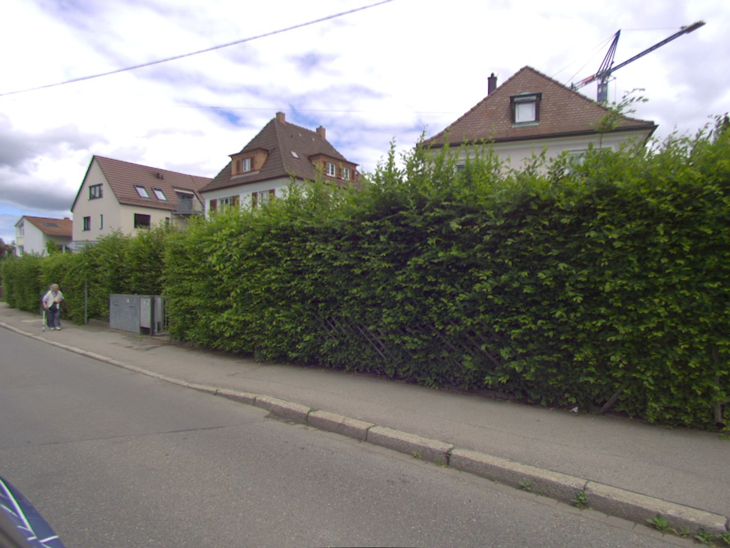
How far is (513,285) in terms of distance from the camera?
5341 mm

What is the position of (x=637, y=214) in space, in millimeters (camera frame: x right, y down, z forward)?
(2748, -584, 4538)

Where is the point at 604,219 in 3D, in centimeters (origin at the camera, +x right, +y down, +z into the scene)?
(251, -55, 472)

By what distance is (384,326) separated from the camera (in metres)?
6.37

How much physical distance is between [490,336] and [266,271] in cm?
475

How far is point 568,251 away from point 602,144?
1.15 metres

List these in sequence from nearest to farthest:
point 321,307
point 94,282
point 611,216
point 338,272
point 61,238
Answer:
1. point 611,216
2. point 338,272
3. point 321,307
4. point 94,282
5. point 61,238

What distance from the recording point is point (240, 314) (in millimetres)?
9404

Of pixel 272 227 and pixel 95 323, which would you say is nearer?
pixel 272 227

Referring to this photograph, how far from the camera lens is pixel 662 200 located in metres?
4.43

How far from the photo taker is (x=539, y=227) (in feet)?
17.0

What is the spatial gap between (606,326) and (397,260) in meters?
2.83

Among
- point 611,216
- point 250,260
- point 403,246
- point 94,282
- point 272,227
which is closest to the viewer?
point 611,216

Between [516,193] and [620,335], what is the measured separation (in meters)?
2.03

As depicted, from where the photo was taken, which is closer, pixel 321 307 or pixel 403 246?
pixel 403 246

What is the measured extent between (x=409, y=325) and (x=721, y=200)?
368 cm

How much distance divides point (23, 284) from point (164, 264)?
1650cm

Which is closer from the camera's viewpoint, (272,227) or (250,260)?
(272,227)

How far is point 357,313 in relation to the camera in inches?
278

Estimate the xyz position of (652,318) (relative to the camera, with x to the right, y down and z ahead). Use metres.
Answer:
(2.90, 0.43, 4.54)

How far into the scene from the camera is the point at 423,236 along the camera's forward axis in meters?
6.29

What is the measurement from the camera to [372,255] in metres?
6.89

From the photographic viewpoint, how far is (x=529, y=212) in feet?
17.4
